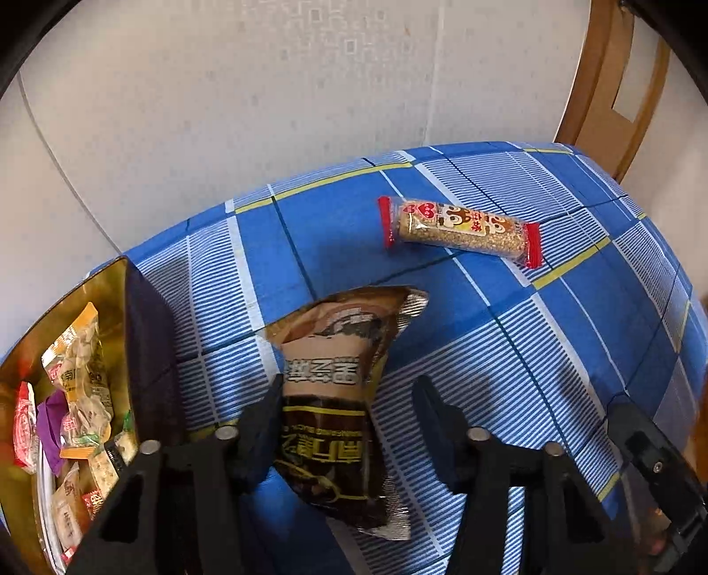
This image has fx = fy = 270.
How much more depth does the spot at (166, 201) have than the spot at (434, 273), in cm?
4.3
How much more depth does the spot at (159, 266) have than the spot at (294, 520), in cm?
7.7
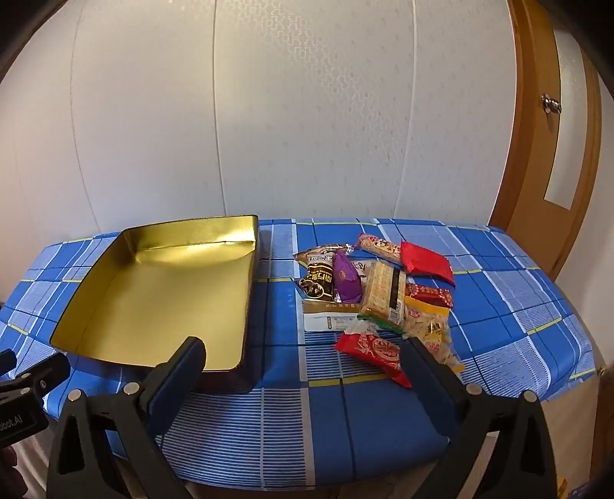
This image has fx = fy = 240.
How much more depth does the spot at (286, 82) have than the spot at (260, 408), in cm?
14.8
